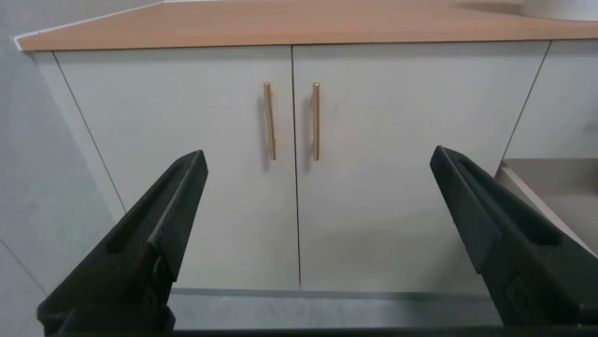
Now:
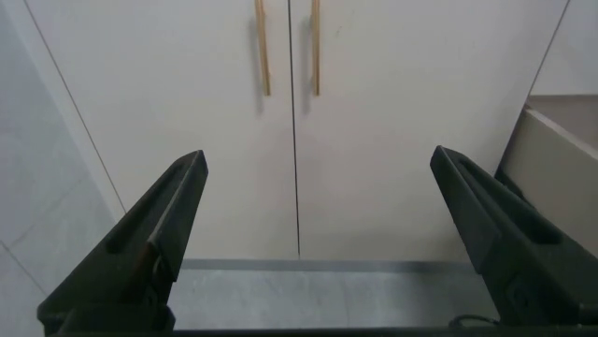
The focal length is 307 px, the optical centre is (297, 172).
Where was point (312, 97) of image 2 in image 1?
[313, 161]
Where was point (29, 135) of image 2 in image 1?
[63, 192]
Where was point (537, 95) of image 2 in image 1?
[511, 158]
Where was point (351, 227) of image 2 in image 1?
[348, 262]
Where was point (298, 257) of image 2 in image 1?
[299, 288]
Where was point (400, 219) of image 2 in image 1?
[392, 256]
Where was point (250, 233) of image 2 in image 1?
[256, 267]
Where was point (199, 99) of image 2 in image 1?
[212, 158]
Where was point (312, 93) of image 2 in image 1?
[313, 156]
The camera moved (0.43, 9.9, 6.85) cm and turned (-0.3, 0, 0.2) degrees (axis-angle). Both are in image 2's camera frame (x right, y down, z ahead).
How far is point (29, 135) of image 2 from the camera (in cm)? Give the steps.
Match in image 1: (63, 192)
Lens distortion: small
Corrected for the turn = (63, 192) rotated by (0.3, 0, -0.2) degrees = (63, 191)
Shift in y = 191 - 135 = 56 px
Pixels from centre = 191 - 172 = 19 px
Depth = (focal length * move down - pixels from centre * move ahead) / shift = (307 * 9.9 - 19 * 6.85) / 56 = (3039.3 - 130.15) / 56 = 2909.15 / 56 = 51.9 cm
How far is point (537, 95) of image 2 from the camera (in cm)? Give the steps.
Match in image 1: (511, 158)
Lens distortion: small
Corrected for the turn = (511, 158) rotated by (0.3, 0, -0.2) degrees = (511, 156)
Shift in y = 156 - 95 = 61 px
Pixels from centre = 156 - 172 = -16 px
Depth = (focal length * move down - pixels from centre * move ahead) / shift = (307 * 9.9 - (-16) * 6.85) / 61 = (3039.3 - (-109.6)) / 61 = 3148.9 / 61 = 51.6 cm
